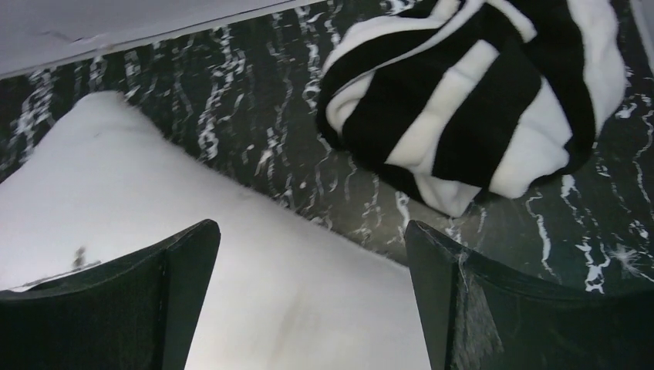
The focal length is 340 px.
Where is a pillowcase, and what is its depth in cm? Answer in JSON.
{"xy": [478, 100], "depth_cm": 29.4}
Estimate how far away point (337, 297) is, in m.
0.255
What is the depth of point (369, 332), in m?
0.235
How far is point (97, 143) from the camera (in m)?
0.331
